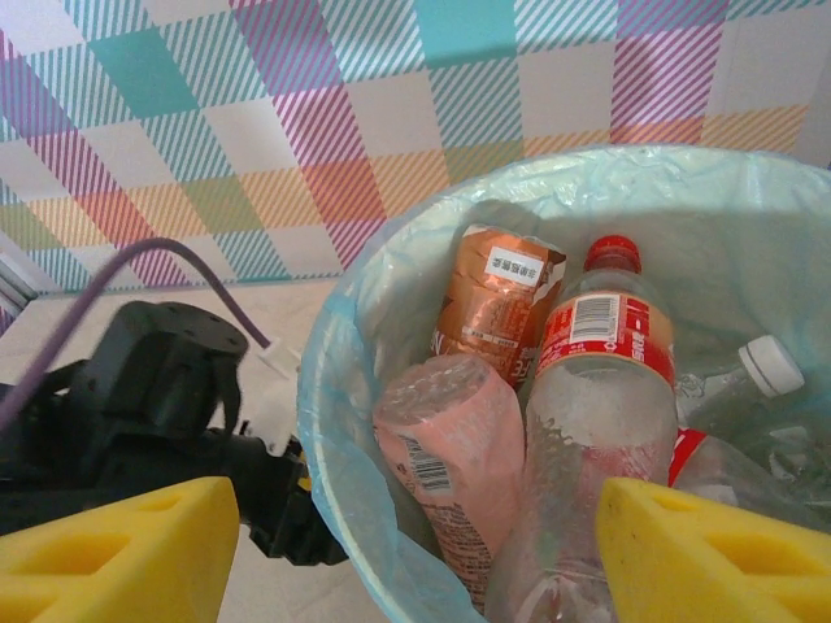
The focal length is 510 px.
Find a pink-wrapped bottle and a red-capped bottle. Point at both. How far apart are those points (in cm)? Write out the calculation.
Pink-wrapped bottle: at (448, 448), depth ≈ 21.0 cm
Red-capped bottle: at (604, 344), depth ≈ 21.7 cm
Offset in the image plane ≈ 7.9 cm
Depth offset = 21.7 − 21.0 = 0.7 cm
Distance = √(offset in the image plane² + depth offset²) = √(7.9² + 0.7²) = 7.9 cm
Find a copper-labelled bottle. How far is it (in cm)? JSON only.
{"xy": [494, 305], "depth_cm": 26.0}
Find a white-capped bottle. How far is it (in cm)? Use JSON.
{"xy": [769, 367], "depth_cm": 27.1}
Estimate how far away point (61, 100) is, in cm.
58.8
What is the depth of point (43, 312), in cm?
82.3
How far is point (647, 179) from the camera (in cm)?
27.4
